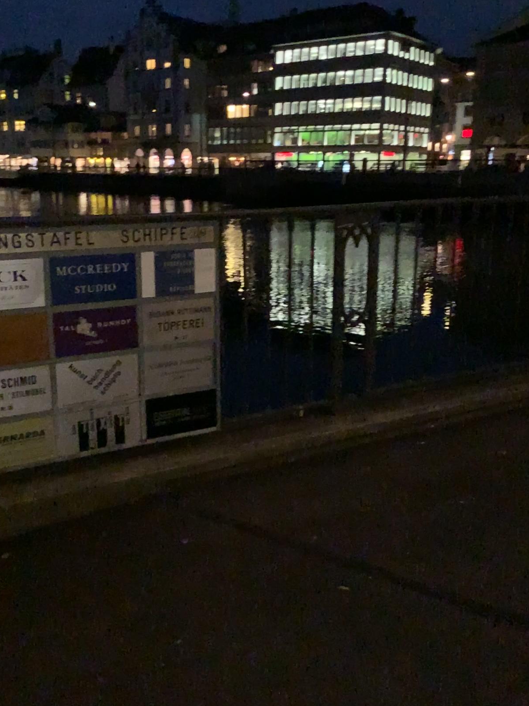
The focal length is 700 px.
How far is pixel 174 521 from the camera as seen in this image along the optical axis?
267 centimetres

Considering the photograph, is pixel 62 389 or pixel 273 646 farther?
pixel 62 389

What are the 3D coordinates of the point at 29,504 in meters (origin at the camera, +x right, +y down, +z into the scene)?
(-0.89, 0.57, 2.63)

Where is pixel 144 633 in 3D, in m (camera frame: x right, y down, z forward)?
(-0.35, 0.82, 2.06)

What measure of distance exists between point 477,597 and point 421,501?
0.63 metres

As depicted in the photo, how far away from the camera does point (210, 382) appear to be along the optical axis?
299 centimetres

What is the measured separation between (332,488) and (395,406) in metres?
0.83

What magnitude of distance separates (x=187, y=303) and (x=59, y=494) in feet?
2.97

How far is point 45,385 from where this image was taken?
2641 mm

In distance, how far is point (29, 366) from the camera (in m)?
2.59

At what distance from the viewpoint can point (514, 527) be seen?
2.61 m

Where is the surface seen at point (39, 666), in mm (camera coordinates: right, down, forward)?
(-621, 862, 1940)

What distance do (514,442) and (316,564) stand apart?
146 cm

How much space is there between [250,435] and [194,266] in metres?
0.85

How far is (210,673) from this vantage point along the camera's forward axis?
6.24 ft

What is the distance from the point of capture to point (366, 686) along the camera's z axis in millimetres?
1853

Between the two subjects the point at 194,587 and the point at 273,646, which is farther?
the point at 194,587

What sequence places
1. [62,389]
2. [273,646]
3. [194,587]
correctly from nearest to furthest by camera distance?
[273,646]
[194,587]
[62,389]

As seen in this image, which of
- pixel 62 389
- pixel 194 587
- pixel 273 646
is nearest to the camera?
pixel 273 646

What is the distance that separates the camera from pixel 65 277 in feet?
8.46

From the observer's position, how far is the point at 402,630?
2.06 metres

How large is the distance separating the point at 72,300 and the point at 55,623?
113cm
